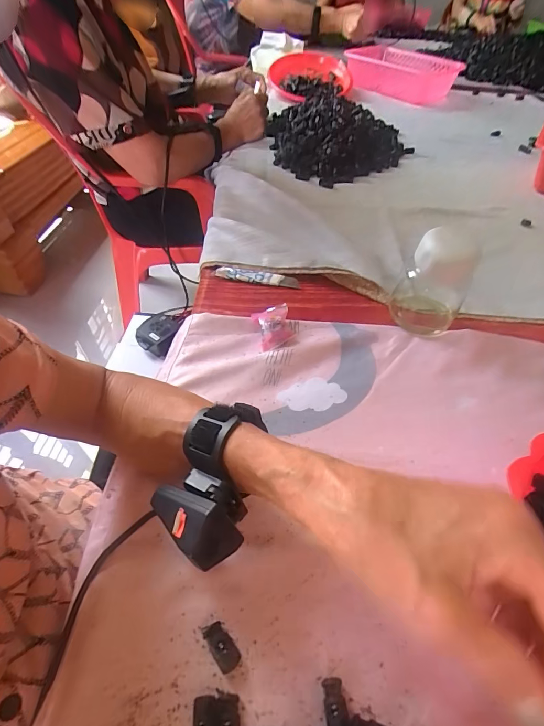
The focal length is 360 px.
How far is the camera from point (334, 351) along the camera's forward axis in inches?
16.03

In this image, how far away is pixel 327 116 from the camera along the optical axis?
698mm

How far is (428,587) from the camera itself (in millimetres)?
139

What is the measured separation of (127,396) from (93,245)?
1530 millimetres

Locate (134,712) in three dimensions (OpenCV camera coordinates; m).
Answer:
(-0.082, 0.207, 0.215)

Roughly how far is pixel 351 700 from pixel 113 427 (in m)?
0.242

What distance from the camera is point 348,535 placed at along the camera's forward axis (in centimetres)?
15.1

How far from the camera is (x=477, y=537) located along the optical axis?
14.0 centimetres

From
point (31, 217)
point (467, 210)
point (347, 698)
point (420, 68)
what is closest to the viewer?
point (347, 698)

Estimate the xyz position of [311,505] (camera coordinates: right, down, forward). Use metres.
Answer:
(0.018, 0.065, 0.166)

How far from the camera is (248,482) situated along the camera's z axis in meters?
0.216

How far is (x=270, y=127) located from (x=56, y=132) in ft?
1.338

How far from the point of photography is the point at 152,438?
261mm

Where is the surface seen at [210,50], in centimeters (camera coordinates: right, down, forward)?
(-21.3, -109.0, 126.0)

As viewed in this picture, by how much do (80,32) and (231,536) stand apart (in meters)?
0.684

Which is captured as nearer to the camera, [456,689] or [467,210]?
[456,689]

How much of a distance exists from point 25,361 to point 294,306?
0.993ft

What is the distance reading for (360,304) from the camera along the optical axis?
0.464 m

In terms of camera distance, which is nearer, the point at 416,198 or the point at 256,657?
the point at 256,657

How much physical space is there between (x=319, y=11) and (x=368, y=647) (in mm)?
1585

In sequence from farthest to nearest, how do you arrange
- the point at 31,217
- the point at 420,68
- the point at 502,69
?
the point at 502,69
the point at 31,217
the point at 420,68

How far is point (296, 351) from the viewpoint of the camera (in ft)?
1.316

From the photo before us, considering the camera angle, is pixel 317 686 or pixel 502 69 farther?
pixel 502 69
